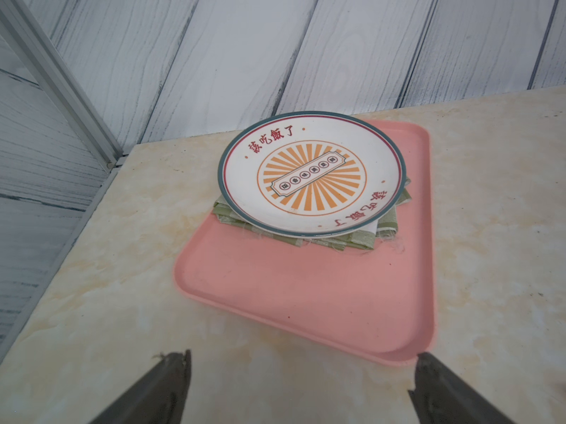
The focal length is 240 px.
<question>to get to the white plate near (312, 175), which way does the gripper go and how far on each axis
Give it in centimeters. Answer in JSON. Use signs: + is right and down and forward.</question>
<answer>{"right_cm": 2.5, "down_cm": -1.1, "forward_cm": 20.0}</answer>
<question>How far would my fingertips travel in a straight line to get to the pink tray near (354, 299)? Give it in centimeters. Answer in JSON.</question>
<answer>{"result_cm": 10.9}</answer>
